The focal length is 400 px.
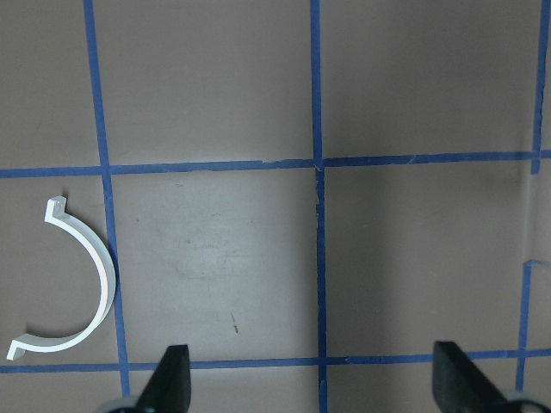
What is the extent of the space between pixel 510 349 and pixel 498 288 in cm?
8.1

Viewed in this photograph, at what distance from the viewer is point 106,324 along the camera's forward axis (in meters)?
0.479

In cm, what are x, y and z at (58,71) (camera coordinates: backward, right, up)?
(-43.4, -23.9, 14.9)

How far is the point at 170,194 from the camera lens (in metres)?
0.454

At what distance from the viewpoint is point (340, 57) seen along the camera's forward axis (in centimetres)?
43.0

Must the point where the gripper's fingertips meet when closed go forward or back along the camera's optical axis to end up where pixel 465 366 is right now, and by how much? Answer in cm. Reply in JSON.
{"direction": "back", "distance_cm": 3.7}

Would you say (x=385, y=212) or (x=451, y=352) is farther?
(x=385, y=212)

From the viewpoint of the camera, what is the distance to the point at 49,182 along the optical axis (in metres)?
0.453

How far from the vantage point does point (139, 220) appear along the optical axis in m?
0.459

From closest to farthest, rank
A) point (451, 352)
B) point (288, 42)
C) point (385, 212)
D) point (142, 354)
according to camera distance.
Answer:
point (451, 352), point (288, 42), point (385, 212), point (142, 354)

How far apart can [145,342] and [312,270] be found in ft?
0.721

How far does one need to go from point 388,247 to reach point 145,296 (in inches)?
11.49

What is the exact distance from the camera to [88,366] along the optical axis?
488 millimetres

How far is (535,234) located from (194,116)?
41.1 centimetres

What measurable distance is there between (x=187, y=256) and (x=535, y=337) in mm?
427

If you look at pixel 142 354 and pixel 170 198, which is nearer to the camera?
pixel 170 198

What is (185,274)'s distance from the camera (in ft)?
1.538

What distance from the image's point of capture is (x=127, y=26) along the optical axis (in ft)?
1.397

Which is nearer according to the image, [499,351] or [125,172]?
[125,172]

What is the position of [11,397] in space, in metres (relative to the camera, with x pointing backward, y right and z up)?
(-0.495, -0.332, -0.236)

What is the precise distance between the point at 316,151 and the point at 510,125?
215 millimetres

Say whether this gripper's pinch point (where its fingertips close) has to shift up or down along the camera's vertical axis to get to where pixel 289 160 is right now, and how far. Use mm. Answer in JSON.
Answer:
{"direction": "up", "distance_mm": 111}

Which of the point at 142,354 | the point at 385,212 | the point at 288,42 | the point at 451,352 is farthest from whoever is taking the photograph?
the point at 142,354

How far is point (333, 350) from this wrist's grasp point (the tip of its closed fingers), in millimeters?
347

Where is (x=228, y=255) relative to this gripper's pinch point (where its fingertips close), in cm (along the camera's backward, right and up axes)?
(-30.5, -7.0, 0.3)

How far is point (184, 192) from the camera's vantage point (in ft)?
1.488

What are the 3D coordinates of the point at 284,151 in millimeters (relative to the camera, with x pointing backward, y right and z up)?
(-445, 7, 64)
